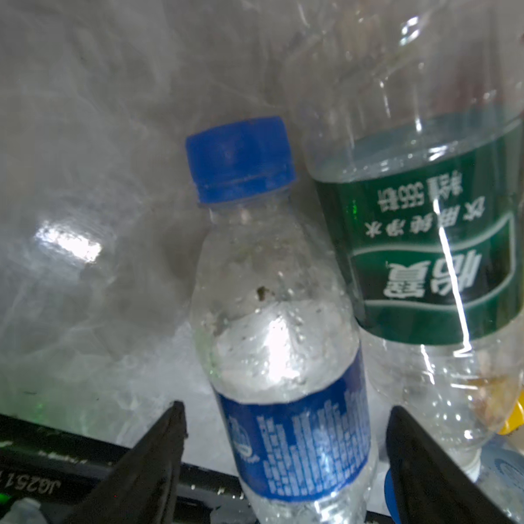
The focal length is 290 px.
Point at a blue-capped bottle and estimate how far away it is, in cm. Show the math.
Location: (276, 345)
Opposite edges: (197, 351), (349, 308)
Apparent size = √((349 - 197)² + (351 - 308)²) = 158 px
Actual size ≈ 5.0 cm
Depth = focal length × actual size / apparent size = 290 × 5.0 / 158 = 9.2 cm
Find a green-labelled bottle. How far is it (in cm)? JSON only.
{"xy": [425, 236], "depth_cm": 8.4}
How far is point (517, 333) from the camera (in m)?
0.107
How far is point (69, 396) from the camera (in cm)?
12.0
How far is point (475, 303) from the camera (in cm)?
9.1
